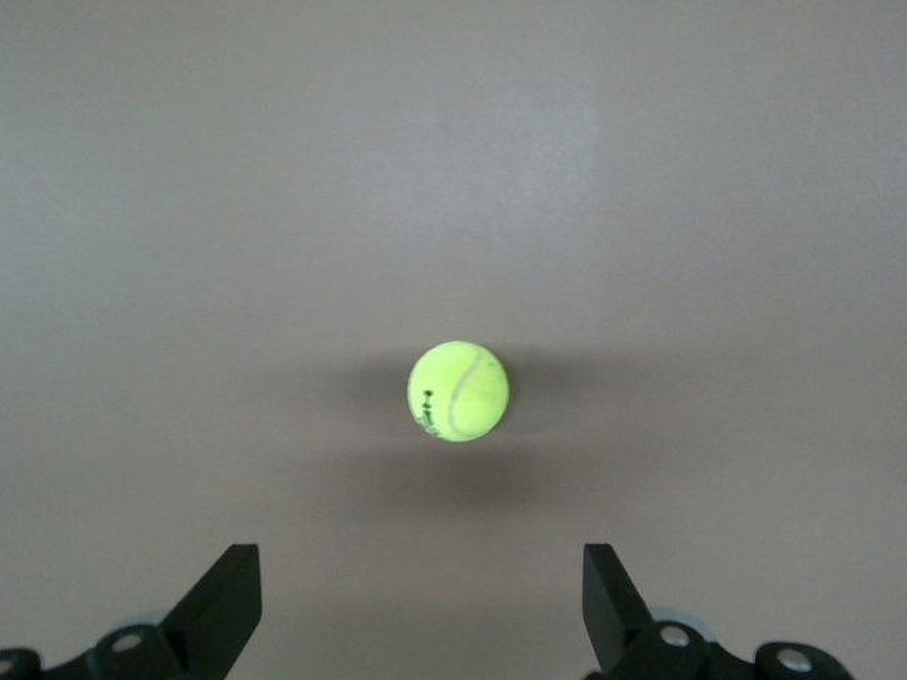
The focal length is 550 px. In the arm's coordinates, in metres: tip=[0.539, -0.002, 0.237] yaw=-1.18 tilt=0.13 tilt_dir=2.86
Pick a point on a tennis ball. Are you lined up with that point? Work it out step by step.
Tennis ball: at (458, 390)
Going straight down, the gripper lands at: (464, 391)
Offset right in the image ≈ -0.004 m
Offset up in the image ≈ 0.002 m
Image right, in the arm's axes = (cos(yaw), sin(yaw)) = (cos(-1.18), sin(-1.18)) = (0.381, -0.925)
Image up, in the arm's axes = (-sin(yaw), cos(yaw)) = (0.925, 0.381)
Move = offset right × image right + offset up × image up = -0.004 × (0.381, -0.925) + 0.002 × (0.925, 0.381) = (0.000, 0.004) m
Goal = tip + move = (0.539, -0.002) + (0.000, 0.004) = (0.539, 0.002) m
Distance to move = √(0.000² + 0.004²) = 0.004 m
Lined up (within 0.02 m)? 0.004 < 0.02, so yes
